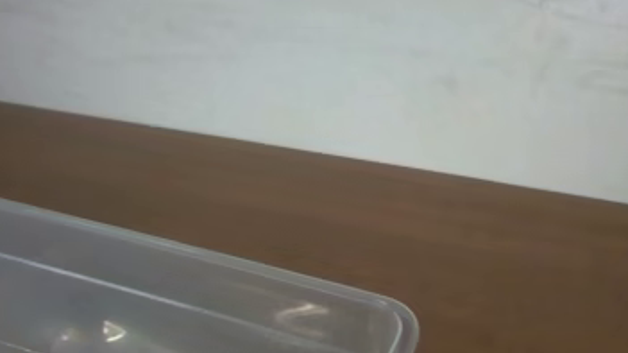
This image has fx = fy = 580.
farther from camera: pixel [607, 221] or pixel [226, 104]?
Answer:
Pixel [226, 104]
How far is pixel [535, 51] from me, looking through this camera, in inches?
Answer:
Approx. 21.6 in
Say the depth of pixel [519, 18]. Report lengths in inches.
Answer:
Approx. 21.4 in
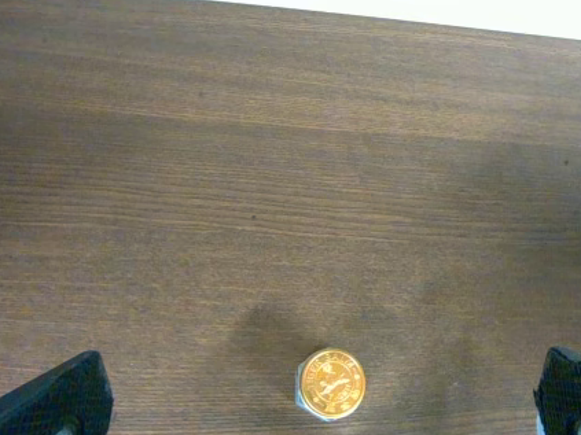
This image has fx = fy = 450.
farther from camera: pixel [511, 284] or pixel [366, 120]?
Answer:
Pixel [366, 120]
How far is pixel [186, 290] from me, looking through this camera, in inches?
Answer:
Approx. 13.3 in
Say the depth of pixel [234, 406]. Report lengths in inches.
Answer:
Approx. 12.0 in
